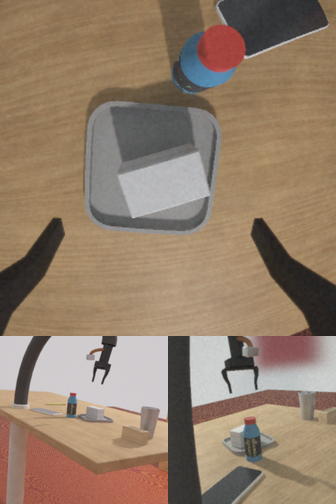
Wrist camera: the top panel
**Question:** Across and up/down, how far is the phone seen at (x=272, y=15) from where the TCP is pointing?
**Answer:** 13.6 centimetres right and 13.4 centimetres up

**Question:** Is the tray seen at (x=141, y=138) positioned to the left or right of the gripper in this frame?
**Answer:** left

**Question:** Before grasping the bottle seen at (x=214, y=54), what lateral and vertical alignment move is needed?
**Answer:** 3.5 centimetres right and 7.3 centimetres up

